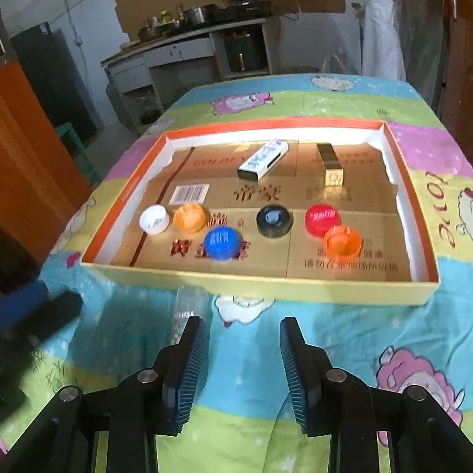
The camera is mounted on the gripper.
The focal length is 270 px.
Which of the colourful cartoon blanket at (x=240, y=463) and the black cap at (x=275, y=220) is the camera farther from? the black cap
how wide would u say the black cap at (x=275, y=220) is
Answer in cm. 3.1 centimetres
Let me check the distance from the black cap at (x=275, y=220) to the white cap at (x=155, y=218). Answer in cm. 12.2 centimetres
